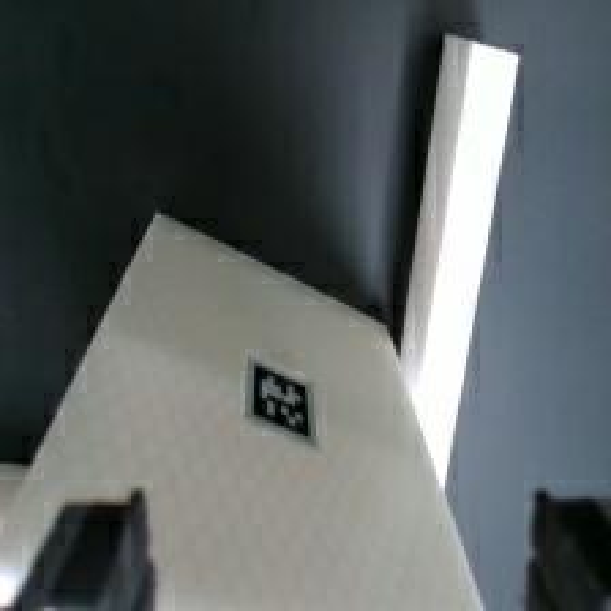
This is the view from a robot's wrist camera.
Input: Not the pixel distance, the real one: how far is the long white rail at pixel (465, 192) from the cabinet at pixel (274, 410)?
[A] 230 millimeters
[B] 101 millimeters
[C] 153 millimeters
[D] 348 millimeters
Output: B
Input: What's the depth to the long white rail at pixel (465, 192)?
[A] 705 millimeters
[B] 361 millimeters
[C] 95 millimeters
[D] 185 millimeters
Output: D
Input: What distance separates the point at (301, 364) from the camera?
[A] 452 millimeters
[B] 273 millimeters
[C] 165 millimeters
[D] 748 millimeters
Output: C
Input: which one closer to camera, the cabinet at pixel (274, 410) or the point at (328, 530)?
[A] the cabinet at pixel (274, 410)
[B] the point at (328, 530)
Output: B
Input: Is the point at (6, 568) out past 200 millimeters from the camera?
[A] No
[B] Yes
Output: A
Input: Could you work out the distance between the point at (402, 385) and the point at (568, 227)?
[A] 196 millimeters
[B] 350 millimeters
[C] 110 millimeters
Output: C
